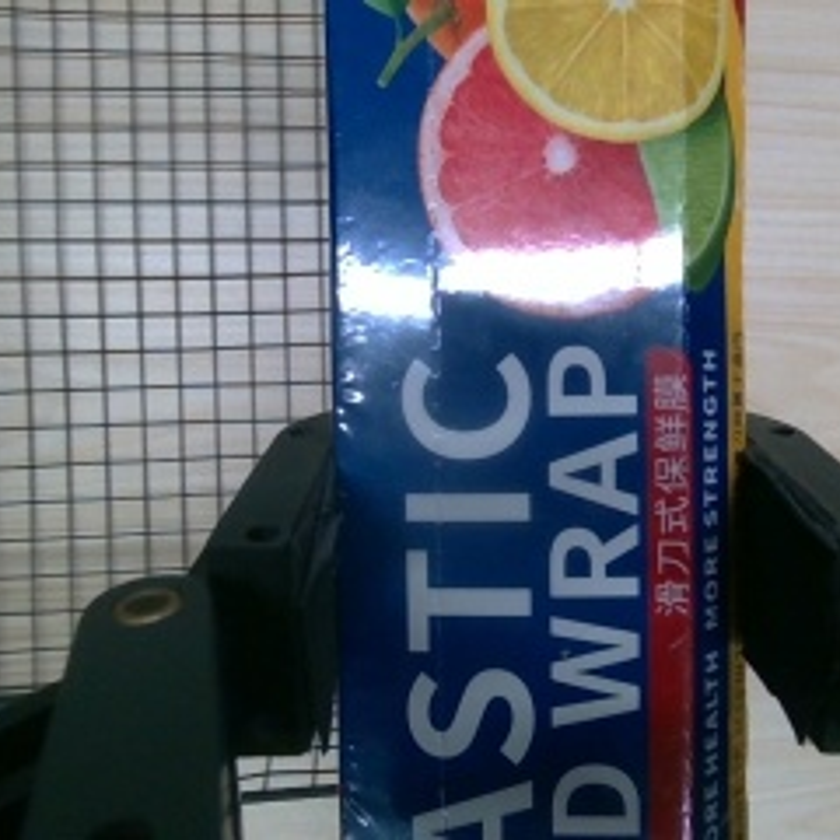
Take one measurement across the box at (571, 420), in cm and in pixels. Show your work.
True size ≈ 3.9 cm
Edge pixels: (337, 420), (740, 420)
Size in pixels = 740 - 337 = 403 px
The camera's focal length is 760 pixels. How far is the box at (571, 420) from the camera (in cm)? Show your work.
Distance from the camera = focal length × true size / size in pixels = 760 × 3.9 / 403 = 7.4 cm
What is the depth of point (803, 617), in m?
0.07
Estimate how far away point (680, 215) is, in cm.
7.3
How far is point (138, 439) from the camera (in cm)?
26.7
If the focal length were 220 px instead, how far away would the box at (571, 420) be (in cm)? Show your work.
Distance from the camera = focal length × true size / size in pixels = 220 × 3.9 / 403 = 2.1 cm
